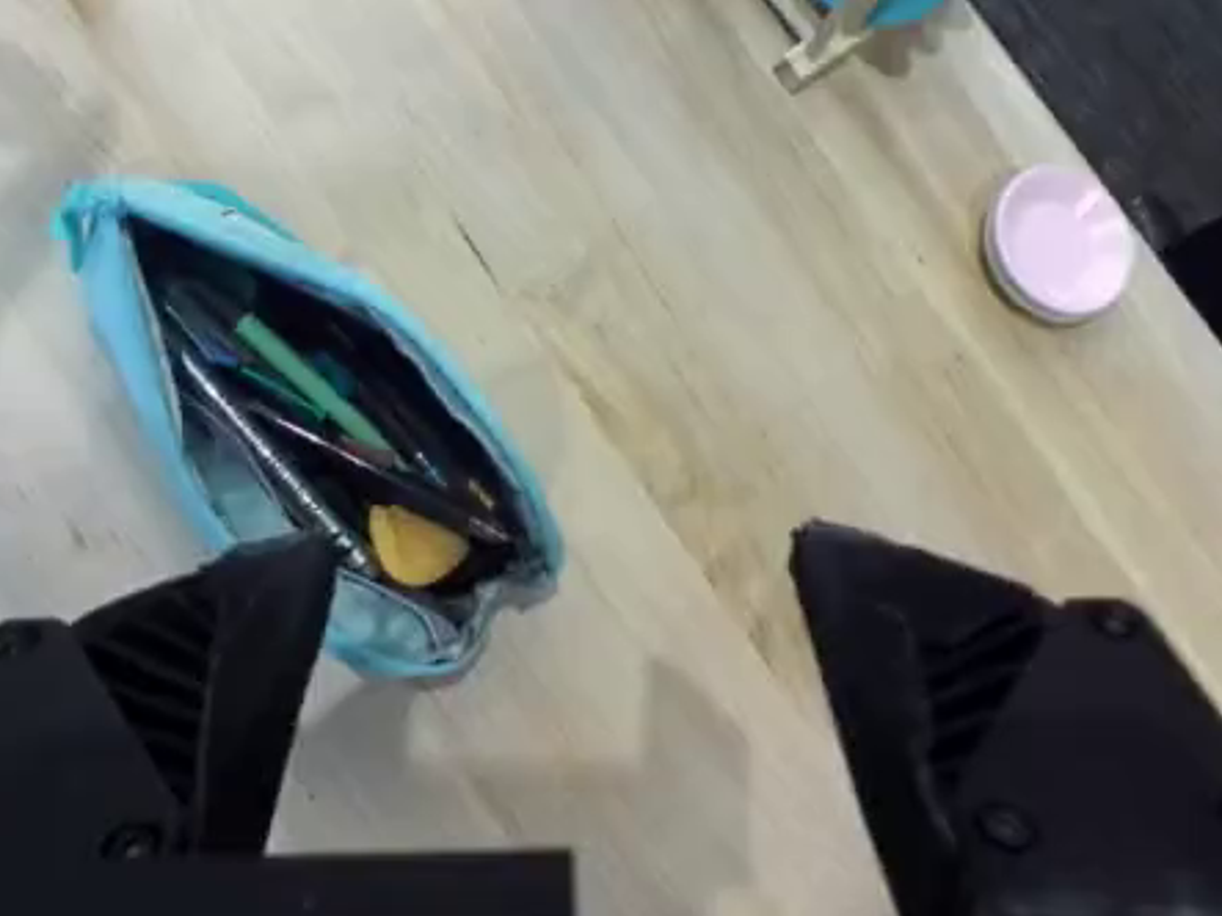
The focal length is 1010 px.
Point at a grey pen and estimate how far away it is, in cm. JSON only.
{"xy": [291, 489], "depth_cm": 39.1}
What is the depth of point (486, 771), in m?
0.426
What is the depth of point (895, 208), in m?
0.516
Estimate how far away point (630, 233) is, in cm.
48.5
